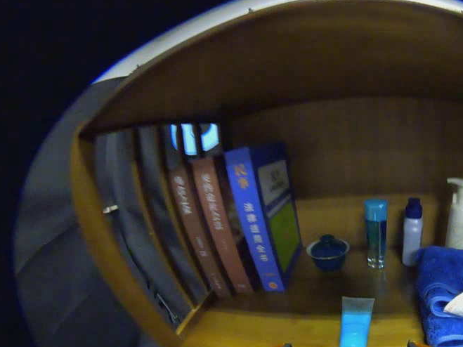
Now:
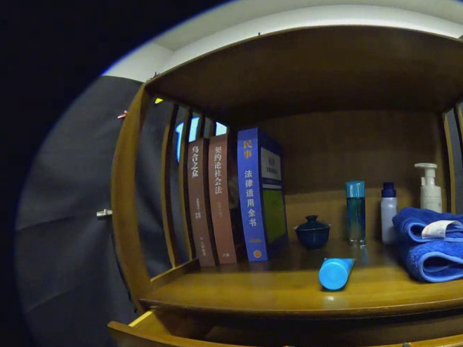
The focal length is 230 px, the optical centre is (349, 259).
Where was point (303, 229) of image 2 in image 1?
[319, 256]
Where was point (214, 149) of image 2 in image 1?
[201, 177]
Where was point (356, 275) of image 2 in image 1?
[373, 332]
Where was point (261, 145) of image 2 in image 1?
[257, 165]
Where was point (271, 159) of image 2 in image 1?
[274, 172]
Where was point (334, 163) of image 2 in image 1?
[351, 165]
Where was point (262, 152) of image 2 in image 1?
[260, 173]
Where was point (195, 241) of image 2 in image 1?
[207, 276]
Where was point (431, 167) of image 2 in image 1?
out of view
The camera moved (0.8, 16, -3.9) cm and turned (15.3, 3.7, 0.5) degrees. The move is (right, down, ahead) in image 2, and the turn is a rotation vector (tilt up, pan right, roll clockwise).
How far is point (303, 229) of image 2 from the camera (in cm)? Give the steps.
In image 1: (319, 256)
Lens distortion: too large to triangulate
Depth by eye ≈ 42.2 cm
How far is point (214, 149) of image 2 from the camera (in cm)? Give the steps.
In image 1: (201, 177)
Lens distortion: too large to triangulate
Depth by eye ≈ 30.6 cm
